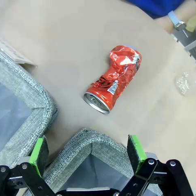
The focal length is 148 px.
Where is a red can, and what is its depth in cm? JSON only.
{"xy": [114, 79], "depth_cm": 23.6}
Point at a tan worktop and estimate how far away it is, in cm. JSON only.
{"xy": [75, 37], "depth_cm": 27.6}
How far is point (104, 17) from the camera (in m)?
0.294
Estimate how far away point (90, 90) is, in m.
0.229
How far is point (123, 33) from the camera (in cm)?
29.4
